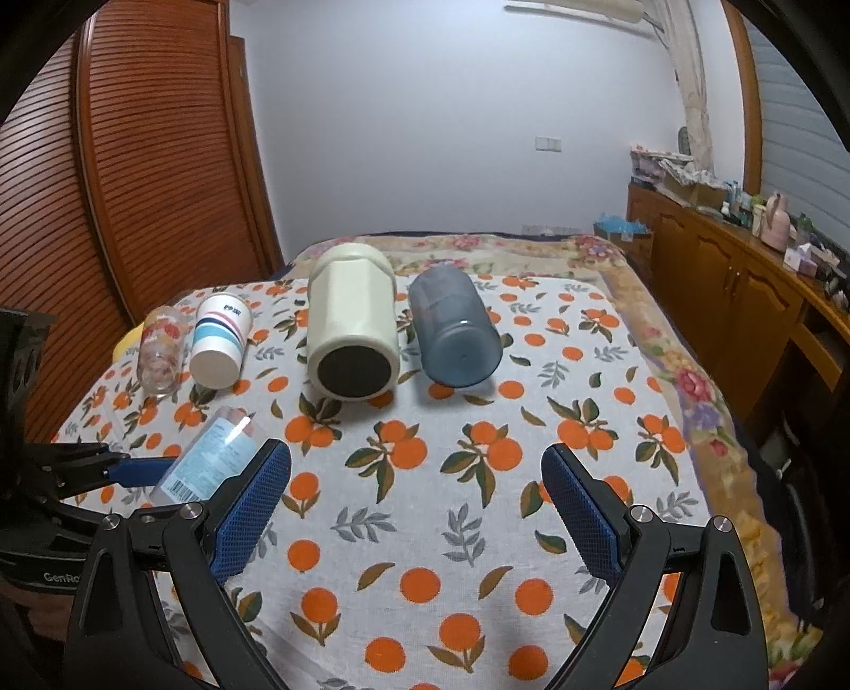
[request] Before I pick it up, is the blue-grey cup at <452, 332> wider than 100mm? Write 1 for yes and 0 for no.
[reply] 0
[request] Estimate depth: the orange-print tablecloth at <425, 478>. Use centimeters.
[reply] 19.8cm
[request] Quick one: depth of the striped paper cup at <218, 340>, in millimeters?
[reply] 261mm
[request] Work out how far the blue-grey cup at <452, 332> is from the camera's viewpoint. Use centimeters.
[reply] 22.8cm
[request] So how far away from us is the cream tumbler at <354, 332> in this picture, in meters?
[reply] 0.216m
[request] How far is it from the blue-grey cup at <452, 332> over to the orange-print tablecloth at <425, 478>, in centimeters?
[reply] 10.1cm
